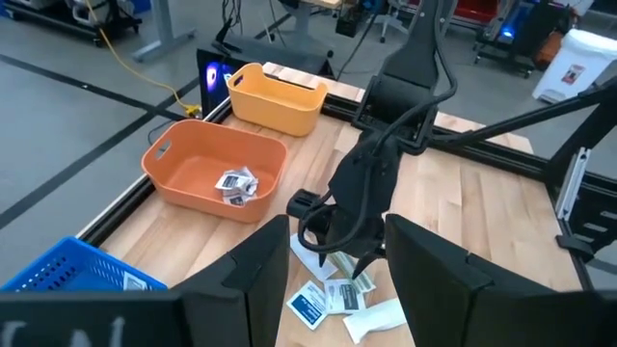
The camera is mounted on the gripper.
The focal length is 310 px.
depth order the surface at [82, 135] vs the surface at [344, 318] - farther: surface at [82, 135]
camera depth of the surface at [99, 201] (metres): 1.5
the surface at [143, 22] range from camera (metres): 2.9
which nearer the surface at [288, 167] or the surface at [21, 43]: surface at [288, 167]
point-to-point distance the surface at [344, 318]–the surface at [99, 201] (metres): 1.5
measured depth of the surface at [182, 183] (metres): 0.5
